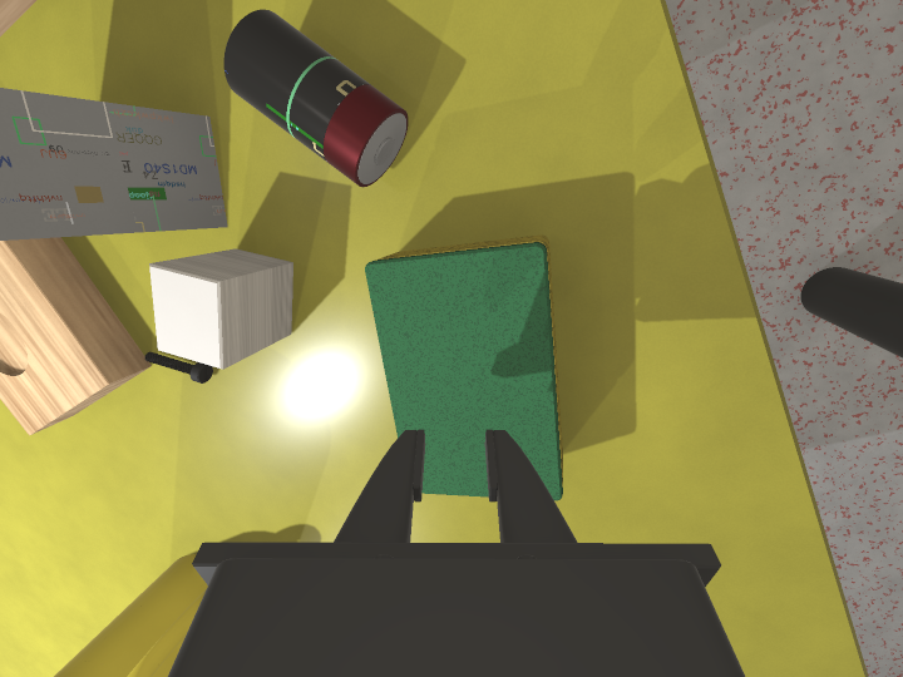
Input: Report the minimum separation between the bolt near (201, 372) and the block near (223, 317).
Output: about 3.5cm
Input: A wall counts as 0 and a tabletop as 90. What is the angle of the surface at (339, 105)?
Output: about 70°
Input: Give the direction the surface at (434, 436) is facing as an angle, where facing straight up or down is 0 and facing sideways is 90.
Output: about 0°
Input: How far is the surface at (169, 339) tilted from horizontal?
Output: about 0°
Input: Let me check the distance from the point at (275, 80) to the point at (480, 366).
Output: about 12.6cm
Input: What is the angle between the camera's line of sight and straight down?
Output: about 24°
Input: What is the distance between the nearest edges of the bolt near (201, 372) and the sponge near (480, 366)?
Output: about 12.2cm
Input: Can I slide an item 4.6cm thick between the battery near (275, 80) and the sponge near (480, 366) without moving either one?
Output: nope
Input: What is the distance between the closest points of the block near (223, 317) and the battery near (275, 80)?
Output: about 5.5cm
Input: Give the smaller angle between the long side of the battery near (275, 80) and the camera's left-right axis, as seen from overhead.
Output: about 34°
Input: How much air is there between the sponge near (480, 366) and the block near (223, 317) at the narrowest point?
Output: about 5.3cm
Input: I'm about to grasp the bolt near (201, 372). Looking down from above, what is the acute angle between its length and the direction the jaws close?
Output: about 10°
